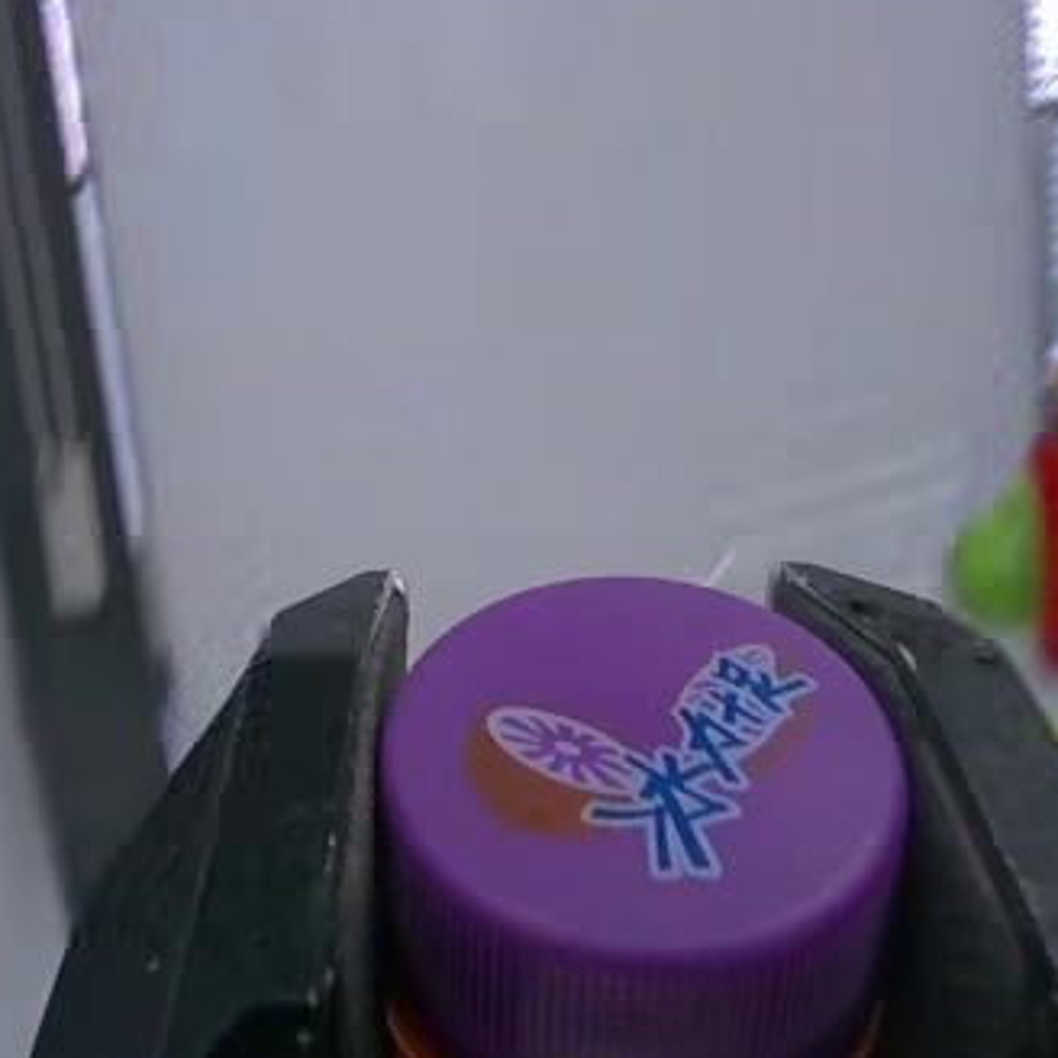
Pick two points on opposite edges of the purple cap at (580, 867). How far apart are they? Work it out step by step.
True size ≈ 2.7 cm
Edges: (391, 867), (898, 867)
Size in the image = 898 − 391 = 507 px
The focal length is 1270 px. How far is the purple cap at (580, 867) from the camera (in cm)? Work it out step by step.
Distance = focal length × true size / size in the image = 1270 × 2.7 / 507 = 6.8 cm
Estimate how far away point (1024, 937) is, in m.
0.06
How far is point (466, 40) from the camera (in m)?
0.73
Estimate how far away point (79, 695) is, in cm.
64.7
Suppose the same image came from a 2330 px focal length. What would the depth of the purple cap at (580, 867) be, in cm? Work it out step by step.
Distance = focal length × true size / size in the image = 2330 × 2.7 / 507 = 12.4 cm
